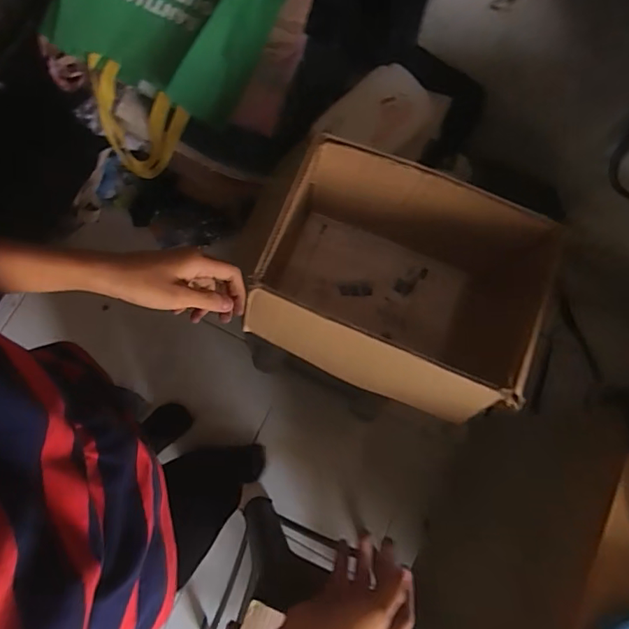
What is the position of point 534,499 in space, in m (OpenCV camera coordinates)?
(0.502, 0.431, 1.324)

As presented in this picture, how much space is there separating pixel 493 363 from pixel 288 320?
392 millimetres

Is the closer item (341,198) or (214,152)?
(341,198)

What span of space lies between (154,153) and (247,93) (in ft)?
0.905

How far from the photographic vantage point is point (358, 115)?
3.449 feet

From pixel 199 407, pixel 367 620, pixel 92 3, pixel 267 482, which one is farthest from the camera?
pixel 199 407

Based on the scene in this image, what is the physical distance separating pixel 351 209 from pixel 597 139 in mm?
578

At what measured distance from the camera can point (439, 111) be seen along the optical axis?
1064 mm

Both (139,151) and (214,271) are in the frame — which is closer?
(214,271)

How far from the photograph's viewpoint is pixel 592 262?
5.011 feet

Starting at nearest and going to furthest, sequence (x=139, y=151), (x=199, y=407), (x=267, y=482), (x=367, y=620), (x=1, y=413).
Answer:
1. (x=1, y=413)
2. (x=367, y=620)
3. (x=139, y=151)
4. (x=267, y=482)
5. (x=199, y=407)

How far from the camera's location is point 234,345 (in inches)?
73.41

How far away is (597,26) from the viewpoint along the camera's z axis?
0.930 metres

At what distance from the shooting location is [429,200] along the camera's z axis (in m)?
0.801

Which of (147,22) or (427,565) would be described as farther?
(427,565)

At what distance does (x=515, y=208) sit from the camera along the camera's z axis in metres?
0.761

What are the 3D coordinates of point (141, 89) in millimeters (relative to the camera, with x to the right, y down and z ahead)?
(-358, -463, 934)

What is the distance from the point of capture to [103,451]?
0.437 meters

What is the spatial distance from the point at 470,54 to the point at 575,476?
968 mm

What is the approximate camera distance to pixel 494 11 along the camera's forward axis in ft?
3.119

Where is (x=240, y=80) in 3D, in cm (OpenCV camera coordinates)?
(-15.5, -47.4, 95.2)

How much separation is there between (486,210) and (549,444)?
787 millimetres

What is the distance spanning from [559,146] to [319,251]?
0.597 meters
